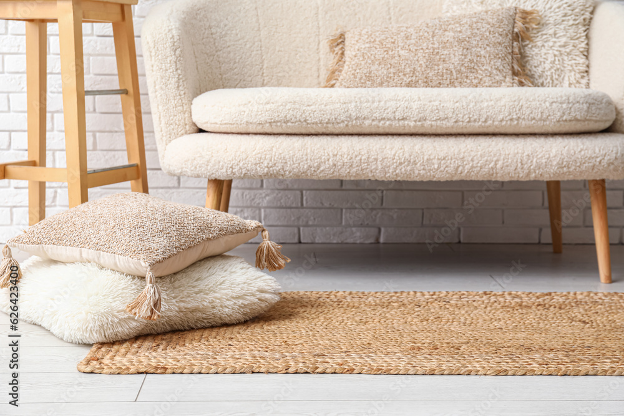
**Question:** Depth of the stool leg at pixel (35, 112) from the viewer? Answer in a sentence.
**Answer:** The depth of the stool leg at pixel (35, 112) is 248 cm.

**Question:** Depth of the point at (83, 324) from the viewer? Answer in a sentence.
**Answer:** In this image, the depth of the point at (83, 324) is roughly 174 cm.

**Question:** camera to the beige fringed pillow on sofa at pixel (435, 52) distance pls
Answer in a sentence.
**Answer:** The photo places the beige fringed pillow on sofa at pixel (435, 52) at a depth of 245 cm.

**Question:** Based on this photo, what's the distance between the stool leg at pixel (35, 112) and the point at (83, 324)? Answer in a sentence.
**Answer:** The straight-line distance between the stool leg at pixel (35, 112) and the point at (83, 324) is 94 cm.

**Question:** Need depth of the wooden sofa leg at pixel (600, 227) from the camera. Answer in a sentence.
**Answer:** The camera depth at the wooden sofa leg at pixel (600, 227) is 221 cm.

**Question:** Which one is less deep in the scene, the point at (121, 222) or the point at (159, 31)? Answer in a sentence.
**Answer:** Of the point at (159, 31) and the point at (121, 222), the one nearer the lens is the point at (121, 222).

